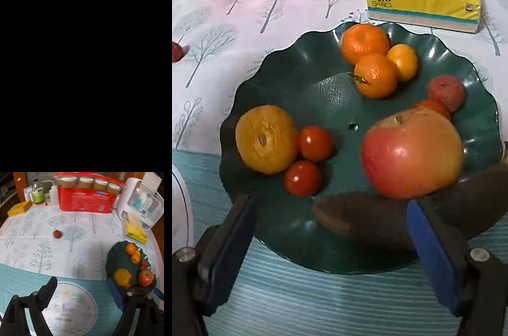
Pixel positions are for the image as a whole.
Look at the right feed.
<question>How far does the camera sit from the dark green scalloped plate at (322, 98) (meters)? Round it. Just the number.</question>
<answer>0.26</answer>
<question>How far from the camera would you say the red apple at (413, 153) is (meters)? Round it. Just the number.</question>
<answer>0.15</answer>
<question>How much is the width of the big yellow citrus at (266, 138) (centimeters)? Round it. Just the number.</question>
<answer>5</answer>
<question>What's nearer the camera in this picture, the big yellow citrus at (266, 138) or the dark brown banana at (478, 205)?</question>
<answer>dark brown banana</answer>
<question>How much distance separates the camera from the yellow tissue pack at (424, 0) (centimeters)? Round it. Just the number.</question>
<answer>27</answer>
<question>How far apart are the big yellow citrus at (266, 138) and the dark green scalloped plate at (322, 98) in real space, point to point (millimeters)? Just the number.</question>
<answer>83</answer>
